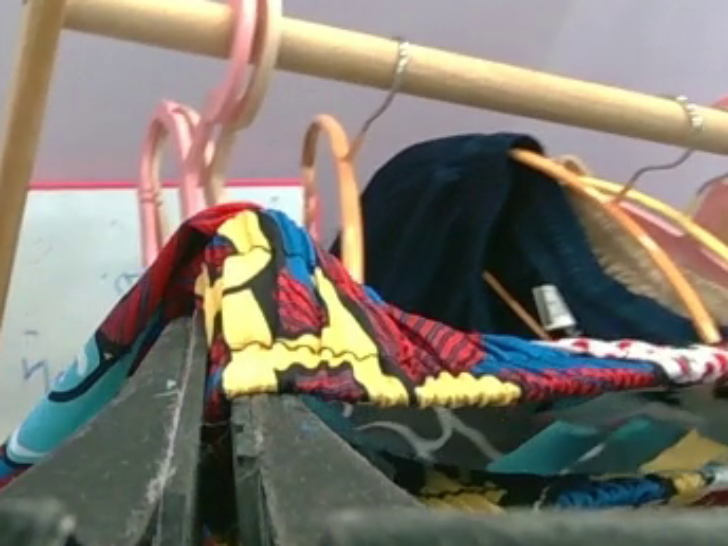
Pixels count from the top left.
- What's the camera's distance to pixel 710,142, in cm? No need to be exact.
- Around 63 cm
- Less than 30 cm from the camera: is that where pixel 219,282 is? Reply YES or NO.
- YES
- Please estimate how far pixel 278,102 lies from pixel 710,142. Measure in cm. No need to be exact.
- Around 46 cm
